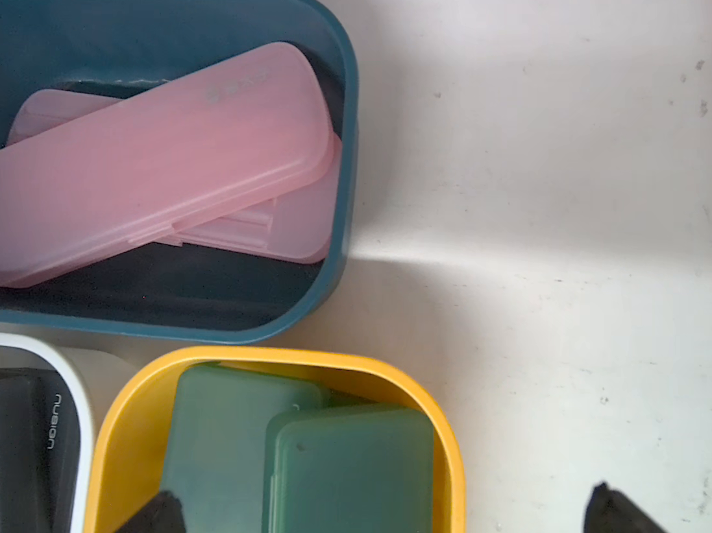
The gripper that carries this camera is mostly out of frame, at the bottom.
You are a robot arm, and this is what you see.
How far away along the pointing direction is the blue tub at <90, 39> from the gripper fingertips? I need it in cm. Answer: roughly 23.7 cm
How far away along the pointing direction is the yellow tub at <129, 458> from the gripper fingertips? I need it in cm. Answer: roughly 8.1 cm
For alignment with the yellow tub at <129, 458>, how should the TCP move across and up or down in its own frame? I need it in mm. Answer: left 119 mm; down 78 mm
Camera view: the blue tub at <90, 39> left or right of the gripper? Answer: left
